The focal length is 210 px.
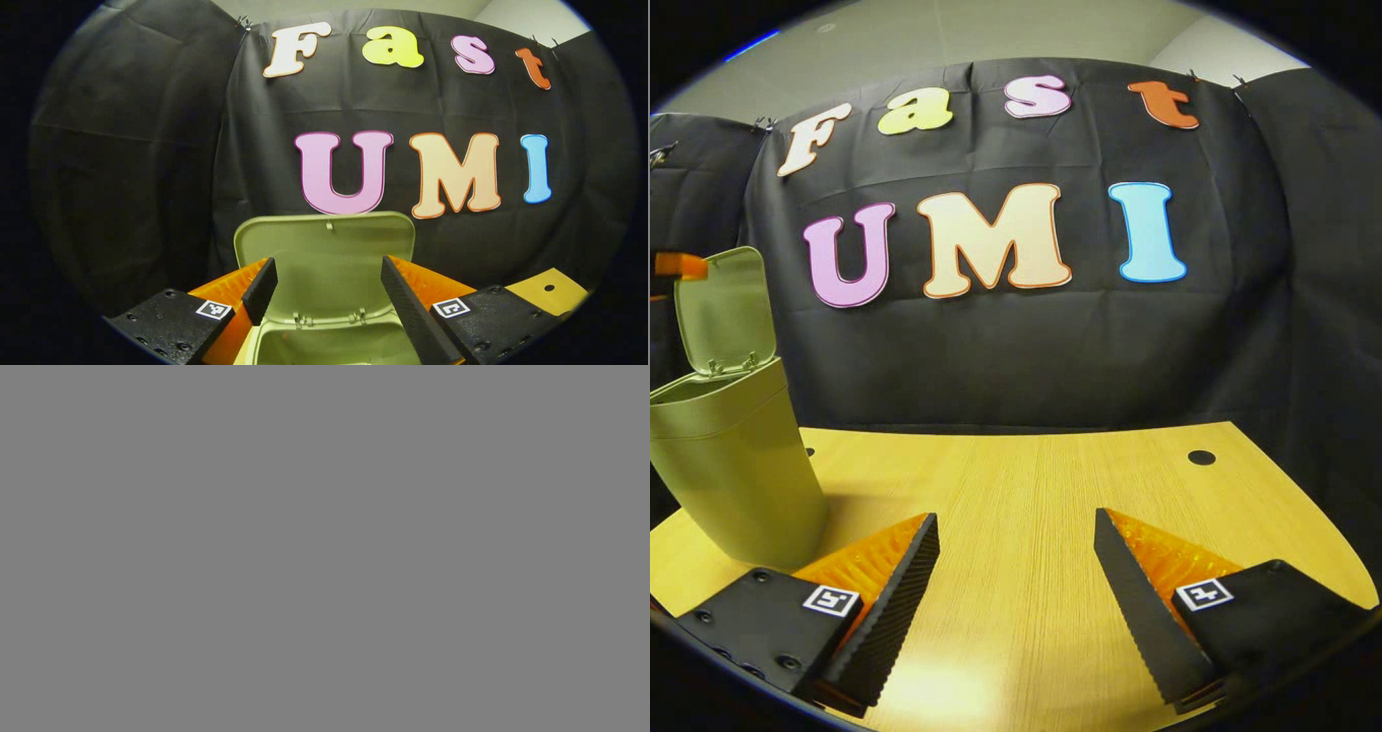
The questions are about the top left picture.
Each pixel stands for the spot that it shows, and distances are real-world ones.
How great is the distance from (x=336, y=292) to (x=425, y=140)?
0.535 m

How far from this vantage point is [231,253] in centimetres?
69.6

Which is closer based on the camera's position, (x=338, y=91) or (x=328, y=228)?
(x=328, y=228)

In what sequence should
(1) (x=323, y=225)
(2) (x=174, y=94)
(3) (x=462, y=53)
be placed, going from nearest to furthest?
1. (1) (x=323, y=225)
2. (2) (x=174, y=94)
3. (3) (x=462, y=53)

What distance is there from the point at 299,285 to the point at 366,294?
0.079 metres

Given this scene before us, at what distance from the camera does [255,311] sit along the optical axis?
0.090m

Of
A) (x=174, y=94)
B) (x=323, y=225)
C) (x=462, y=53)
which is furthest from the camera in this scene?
(x=462, y=53)

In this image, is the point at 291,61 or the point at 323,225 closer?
the point at 323,225

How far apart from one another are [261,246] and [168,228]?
0.509m

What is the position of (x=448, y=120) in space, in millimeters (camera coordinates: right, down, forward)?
(393, -214, 530)

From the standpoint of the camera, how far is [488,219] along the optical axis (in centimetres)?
50.4

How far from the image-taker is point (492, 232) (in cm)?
49.8

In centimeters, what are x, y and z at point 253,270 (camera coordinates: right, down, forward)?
(-4.9, 7.0, 12.7)

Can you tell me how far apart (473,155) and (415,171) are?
0.209m

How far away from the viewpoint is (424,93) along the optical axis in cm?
54.2

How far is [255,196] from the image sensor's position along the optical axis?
68.0cm

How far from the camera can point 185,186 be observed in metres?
0.541

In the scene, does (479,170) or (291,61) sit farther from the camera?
(291,61)

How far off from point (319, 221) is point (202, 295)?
0.119m

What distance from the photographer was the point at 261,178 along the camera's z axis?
0.667 metres

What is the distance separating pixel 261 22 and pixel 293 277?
1176 mm

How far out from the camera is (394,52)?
55.0 cm

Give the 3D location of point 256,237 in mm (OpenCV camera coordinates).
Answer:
(-60, 56, 172)
